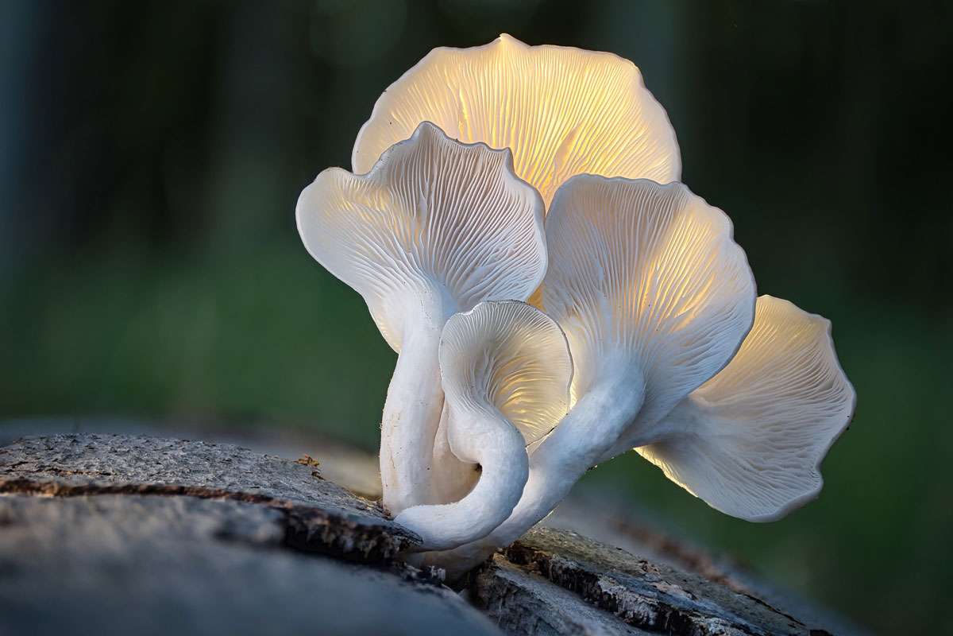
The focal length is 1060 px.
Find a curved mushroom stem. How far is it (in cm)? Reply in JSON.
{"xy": [556, 467], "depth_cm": 18.2}
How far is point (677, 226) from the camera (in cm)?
18.5
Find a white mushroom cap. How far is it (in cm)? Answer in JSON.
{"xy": [629, 323], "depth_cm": 19.2}
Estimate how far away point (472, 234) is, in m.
0.194
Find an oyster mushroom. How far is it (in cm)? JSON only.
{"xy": [534, 125], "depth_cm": 20.6}
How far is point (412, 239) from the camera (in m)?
0.197
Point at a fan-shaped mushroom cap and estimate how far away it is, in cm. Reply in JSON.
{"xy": [423, 268], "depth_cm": 19.7}
